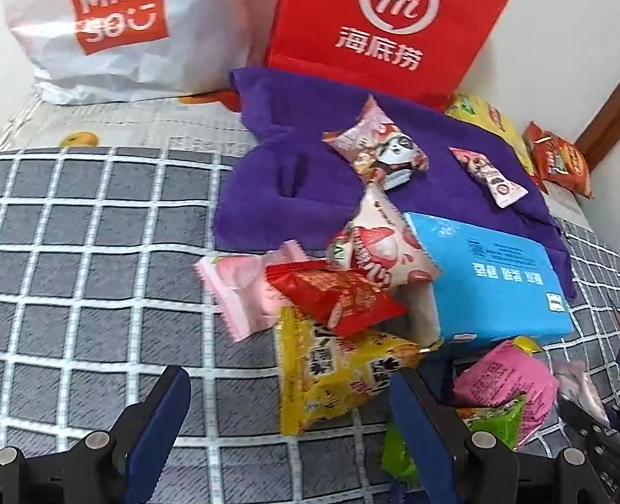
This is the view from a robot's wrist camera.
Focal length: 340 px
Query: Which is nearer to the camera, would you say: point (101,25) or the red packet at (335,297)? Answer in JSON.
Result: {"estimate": "red packet at (335,297)"}
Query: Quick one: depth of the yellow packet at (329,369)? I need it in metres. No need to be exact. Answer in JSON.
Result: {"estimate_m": 0.16}
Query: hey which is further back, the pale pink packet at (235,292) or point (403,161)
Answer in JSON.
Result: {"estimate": "point (403,161)"}
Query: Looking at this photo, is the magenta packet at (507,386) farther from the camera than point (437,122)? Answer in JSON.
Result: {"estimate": false}
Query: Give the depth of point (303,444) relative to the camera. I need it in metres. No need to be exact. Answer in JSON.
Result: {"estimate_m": 0.16}
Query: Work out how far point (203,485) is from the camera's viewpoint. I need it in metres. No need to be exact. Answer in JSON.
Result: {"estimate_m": 0.13}
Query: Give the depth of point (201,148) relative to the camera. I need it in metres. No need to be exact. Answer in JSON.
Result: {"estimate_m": 0.28}
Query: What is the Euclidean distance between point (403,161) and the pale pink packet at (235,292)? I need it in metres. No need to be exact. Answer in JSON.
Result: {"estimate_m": 0.18}
